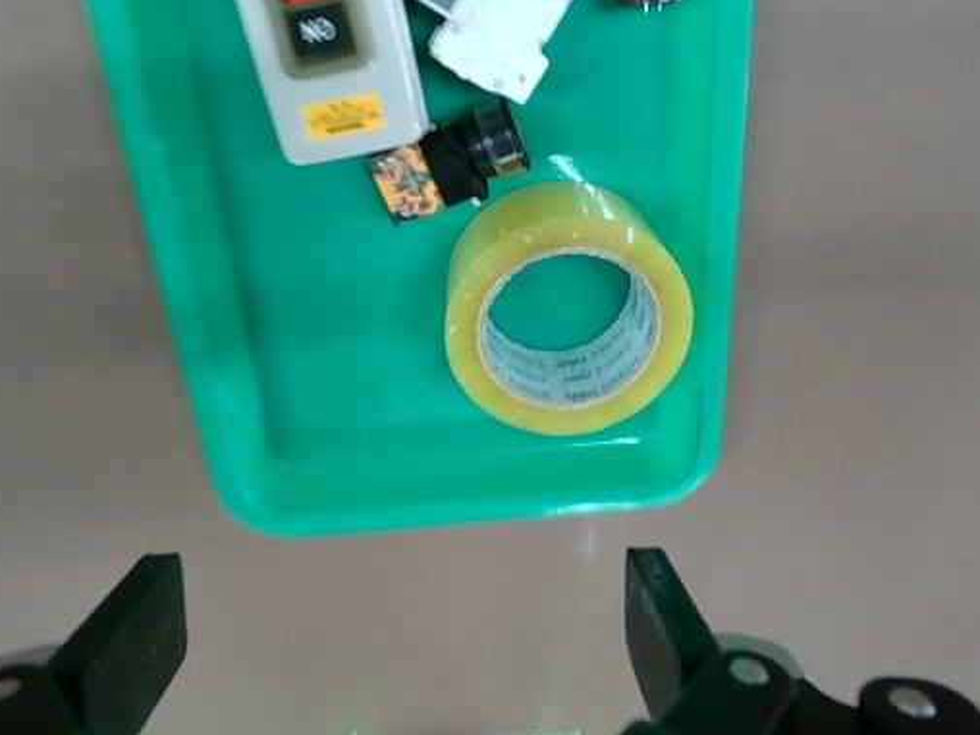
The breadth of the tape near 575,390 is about 0.108 m.
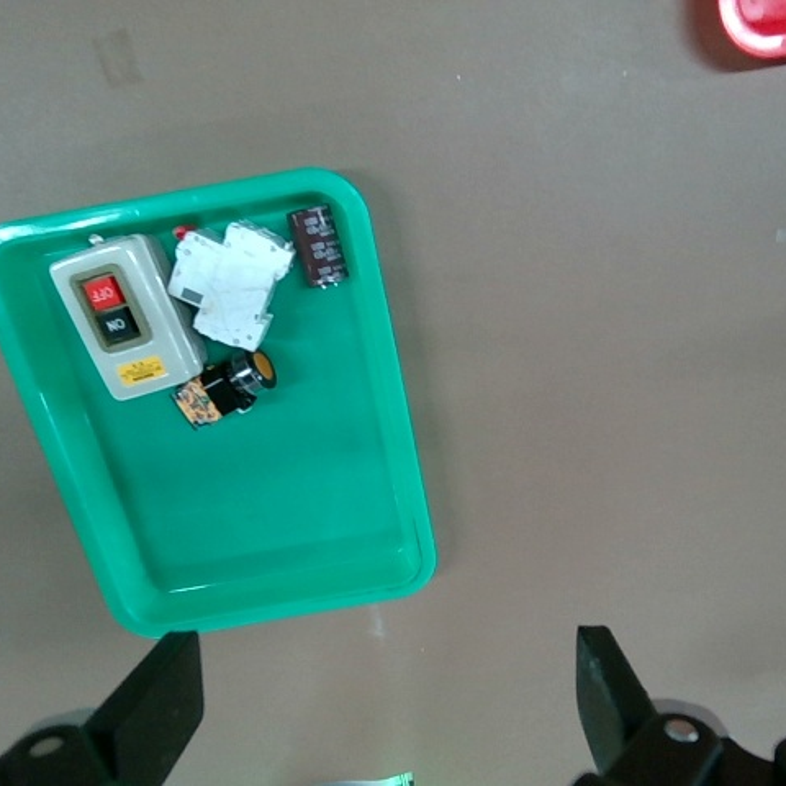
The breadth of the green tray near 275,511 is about 0.261 m.
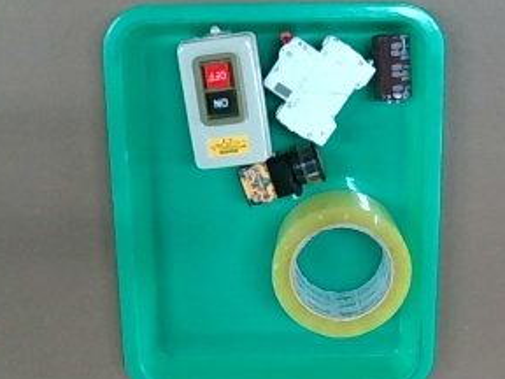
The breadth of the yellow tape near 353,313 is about 0.110 m.
